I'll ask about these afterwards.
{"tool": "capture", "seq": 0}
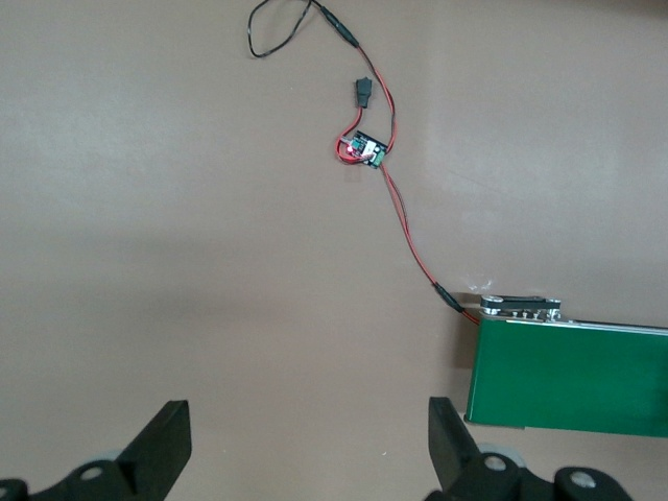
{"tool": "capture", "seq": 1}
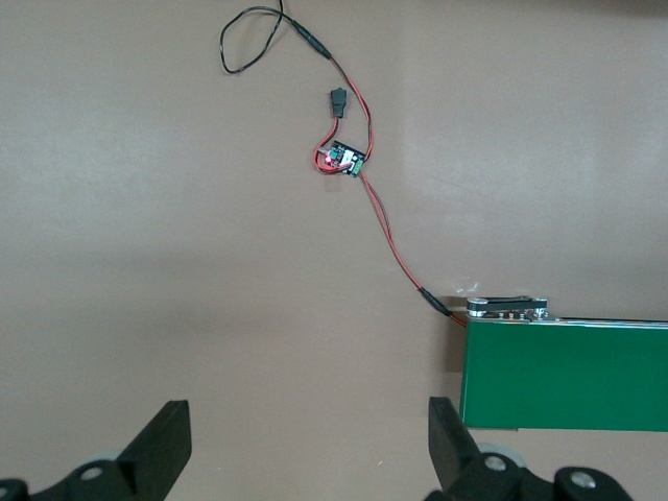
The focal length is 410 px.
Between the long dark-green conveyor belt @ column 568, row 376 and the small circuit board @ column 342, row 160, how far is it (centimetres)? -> 42.7
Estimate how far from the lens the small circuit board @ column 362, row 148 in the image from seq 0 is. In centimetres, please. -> 55.9
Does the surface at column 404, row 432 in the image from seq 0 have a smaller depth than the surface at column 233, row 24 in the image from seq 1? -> no
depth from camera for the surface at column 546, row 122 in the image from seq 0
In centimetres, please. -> 56.5
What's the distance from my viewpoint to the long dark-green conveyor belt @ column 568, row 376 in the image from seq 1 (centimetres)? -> 54.6
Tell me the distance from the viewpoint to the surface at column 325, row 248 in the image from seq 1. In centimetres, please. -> 58.7
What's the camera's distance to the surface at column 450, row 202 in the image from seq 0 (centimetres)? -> 58.1
